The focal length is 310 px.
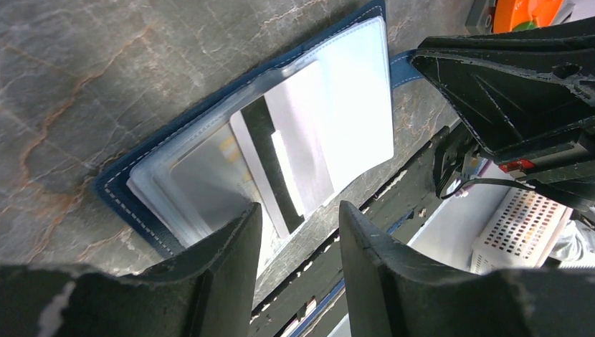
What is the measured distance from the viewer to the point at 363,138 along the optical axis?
0.18 m

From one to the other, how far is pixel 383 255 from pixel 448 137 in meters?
0.28

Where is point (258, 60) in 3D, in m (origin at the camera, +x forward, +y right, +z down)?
(0.136, -0.017, -0.047)

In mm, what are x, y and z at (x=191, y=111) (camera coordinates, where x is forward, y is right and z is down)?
(124, -42, -23)

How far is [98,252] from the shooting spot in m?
0.12

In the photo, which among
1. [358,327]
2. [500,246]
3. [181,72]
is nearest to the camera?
[358,327]

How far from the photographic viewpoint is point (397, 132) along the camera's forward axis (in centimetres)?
24.5

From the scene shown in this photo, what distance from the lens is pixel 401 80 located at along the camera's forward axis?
0.21 m

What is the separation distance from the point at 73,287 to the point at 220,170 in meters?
0.10

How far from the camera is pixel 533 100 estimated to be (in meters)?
0.16

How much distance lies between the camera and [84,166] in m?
0.11

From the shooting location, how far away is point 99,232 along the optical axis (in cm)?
11.8

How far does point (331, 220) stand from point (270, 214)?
0.262 ft

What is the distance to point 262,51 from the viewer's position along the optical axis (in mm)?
136

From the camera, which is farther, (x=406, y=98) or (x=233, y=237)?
(x=406, y=98)

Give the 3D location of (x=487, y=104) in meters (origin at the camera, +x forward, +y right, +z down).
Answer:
(0.184, 0.115, -0.039)

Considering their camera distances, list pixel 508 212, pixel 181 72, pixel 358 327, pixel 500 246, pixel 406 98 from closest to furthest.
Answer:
pixel 358 327, pixel 181 72, pixel 406 98, pixel 500 246, pixel 508 212

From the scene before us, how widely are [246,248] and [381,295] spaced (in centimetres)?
5.5

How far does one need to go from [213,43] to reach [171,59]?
0.059 ft

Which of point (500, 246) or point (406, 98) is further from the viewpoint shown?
point (500, 246)

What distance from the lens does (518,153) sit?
0.17m

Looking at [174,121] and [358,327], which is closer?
[358,327]

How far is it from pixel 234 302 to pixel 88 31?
0.09m
